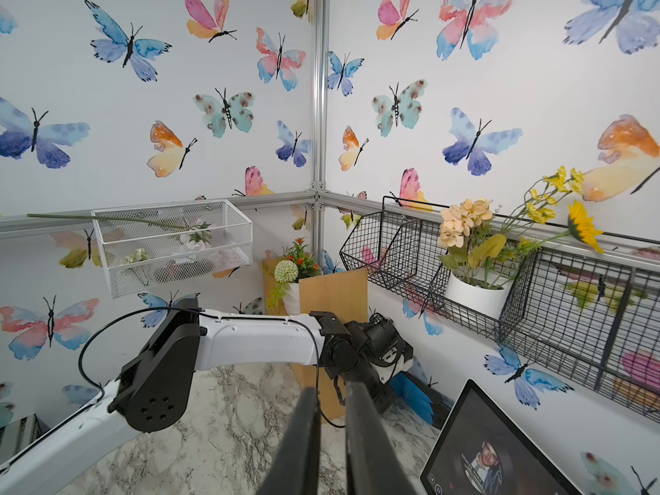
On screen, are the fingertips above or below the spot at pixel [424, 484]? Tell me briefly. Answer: The fingertips appear above the spot at pixel [424, 484] in the frame.
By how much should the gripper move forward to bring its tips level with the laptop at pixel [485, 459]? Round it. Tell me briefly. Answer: Around 16 centimetres forward.
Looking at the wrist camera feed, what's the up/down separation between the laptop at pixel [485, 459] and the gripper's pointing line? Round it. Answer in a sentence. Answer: Go 34 centimetres down.
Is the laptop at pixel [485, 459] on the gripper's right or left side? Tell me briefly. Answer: My answer: right.
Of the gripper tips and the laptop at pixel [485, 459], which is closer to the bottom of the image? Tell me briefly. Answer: The laptop at pixel [485, 459] is nearer the bottom of the image than the gripper tips.
